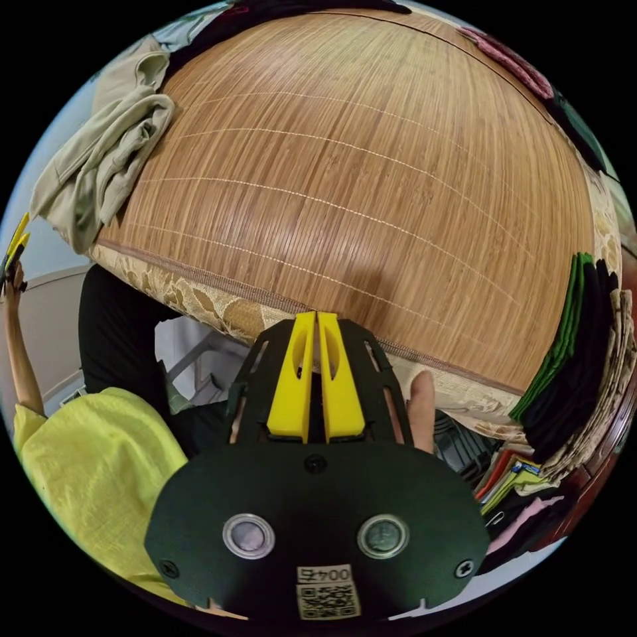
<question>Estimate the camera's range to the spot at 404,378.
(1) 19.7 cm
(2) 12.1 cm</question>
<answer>1</answer>
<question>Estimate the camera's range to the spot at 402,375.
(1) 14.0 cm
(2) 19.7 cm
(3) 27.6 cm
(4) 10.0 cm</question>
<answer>2</answer>
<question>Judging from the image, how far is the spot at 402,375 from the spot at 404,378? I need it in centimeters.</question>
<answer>0.4 cm</answer>
